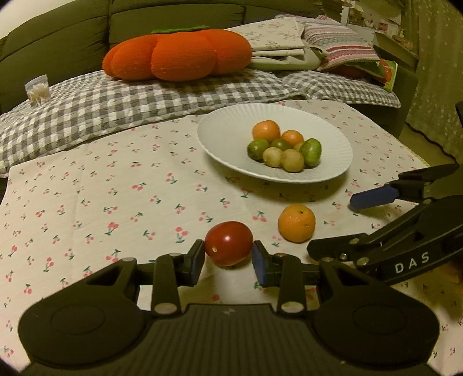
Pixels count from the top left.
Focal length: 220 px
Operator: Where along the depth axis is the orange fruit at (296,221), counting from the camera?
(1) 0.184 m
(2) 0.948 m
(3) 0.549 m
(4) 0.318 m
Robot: 1
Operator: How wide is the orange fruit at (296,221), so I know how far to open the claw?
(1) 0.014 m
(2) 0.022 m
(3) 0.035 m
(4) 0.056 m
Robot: 3
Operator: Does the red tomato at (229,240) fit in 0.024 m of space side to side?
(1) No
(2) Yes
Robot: 1
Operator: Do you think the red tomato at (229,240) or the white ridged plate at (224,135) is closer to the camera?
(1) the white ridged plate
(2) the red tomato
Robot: 2
